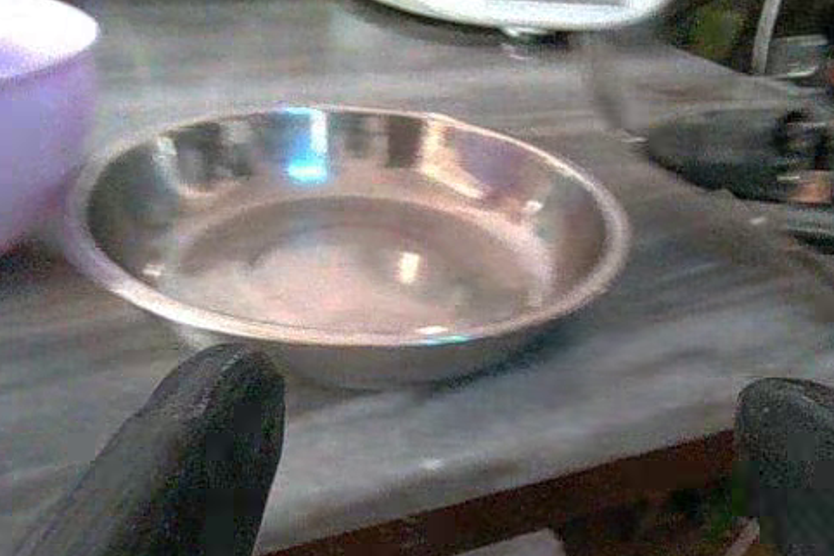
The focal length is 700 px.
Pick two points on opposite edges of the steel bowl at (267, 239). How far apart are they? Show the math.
Actual size: about 15.0 cm
Edge pixels: (62, 221), (621, 270)
Size in the image = sqrt((621 - 62)^2 + (270 - 221)^2) = 561 px
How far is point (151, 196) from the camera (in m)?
0.219
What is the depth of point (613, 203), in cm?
22.5
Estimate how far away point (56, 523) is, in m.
0.062
